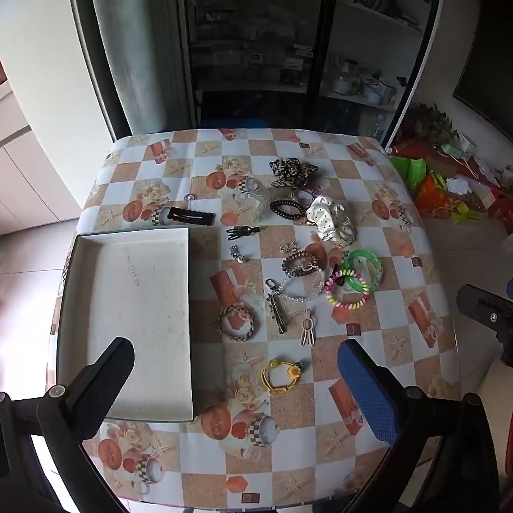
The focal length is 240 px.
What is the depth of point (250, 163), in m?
0.493
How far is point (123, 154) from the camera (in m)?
0.516
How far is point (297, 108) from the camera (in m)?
0.839
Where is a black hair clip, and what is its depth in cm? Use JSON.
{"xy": [236, 232], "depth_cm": 40.9}
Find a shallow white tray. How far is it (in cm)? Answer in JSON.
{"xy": [127, 280], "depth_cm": 36.6}
